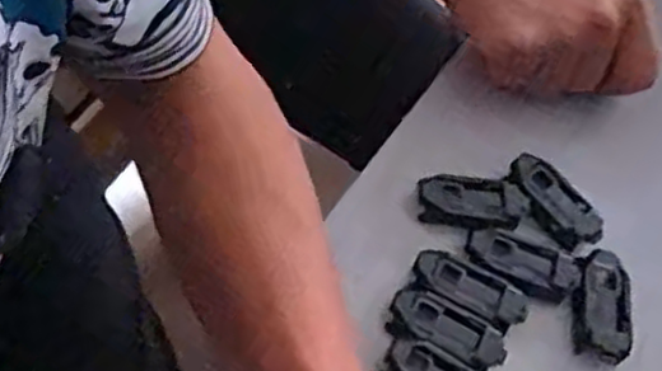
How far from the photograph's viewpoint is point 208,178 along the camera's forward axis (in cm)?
33.1

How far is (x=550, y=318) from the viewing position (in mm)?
408

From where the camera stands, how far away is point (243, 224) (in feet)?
1.07

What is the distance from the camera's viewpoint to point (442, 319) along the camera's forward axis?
395mm

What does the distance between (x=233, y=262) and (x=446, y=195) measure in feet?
0.44

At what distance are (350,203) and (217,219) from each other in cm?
11.0

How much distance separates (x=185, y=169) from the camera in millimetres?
337

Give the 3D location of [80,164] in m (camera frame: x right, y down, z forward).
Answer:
(-0.160, -0.013, 0.540)

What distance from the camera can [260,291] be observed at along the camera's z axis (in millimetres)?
326

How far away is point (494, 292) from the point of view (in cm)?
40.6

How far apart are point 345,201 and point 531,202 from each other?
0.286 feet

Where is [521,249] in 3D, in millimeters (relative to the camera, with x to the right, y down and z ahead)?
(85, 28, 418)

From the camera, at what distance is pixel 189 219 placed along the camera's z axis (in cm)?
34.6

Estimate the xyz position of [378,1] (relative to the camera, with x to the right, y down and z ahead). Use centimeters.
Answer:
(2.4, -9.5, 44.7)

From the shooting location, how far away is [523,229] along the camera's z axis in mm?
424
